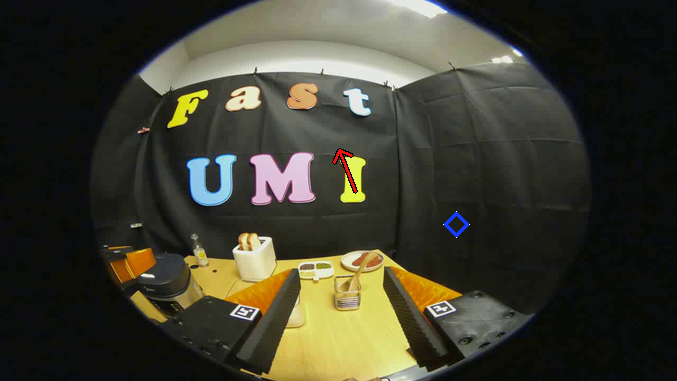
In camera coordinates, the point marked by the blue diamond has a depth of 83.3 cm.
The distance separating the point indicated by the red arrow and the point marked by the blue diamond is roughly 89.7 cm.
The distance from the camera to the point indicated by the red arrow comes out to 102.4 cm.
